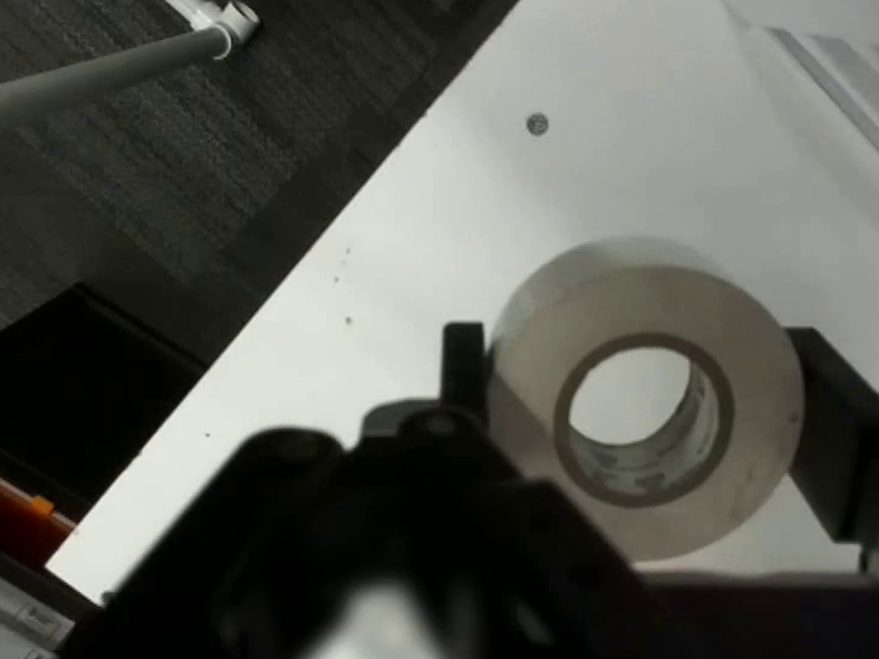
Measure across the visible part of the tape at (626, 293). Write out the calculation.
True span ≈ 5.7 cm
Edge pixels: (519, 289), (770, 493)
Span in the image = √((770 − 519)² + (493 − 289)²) = 323 px
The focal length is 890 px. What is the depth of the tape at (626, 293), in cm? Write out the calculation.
Depth = focal length × true span / span in the image = 890 × 5.7 / 323 = 15.7 cm
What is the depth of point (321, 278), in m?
0.350
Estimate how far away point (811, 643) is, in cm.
8.6
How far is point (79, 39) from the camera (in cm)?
111.1
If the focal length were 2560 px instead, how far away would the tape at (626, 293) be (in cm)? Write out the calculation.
Depth = focal length × true span / span in the image = 2560 × 5.7 / 323 = 45.2 cm
